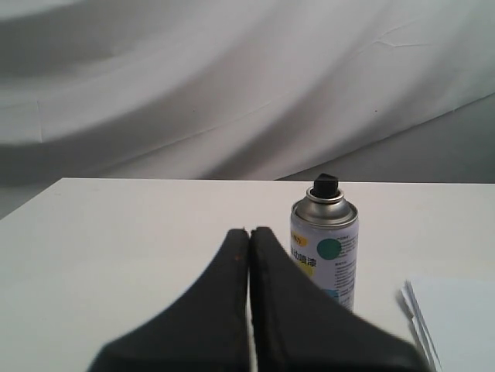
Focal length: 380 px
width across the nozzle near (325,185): 2.0 centimeters
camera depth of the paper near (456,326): 37.0 centimeters
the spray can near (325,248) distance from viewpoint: 29.3 centimeters
